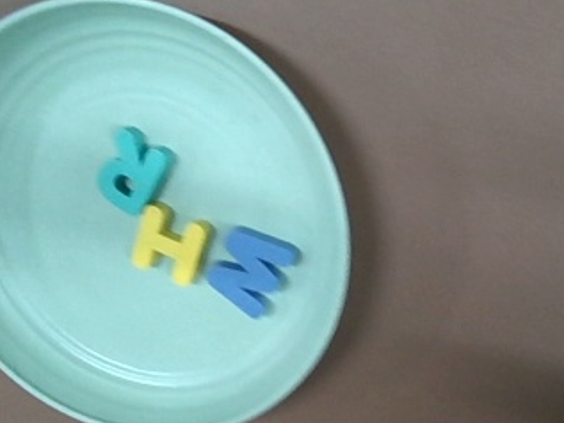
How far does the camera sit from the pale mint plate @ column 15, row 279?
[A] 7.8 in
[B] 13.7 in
B
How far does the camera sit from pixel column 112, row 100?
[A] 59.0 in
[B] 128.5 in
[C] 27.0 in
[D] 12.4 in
D
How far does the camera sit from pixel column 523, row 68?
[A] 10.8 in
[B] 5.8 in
A
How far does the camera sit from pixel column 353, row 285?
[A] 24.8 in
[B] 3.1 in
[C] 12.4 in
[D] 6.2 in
C
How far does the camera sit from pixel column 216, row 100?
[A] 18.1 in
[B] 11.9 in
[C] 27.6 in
B
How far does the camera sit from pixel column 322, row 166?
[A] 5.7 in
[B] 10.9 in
B
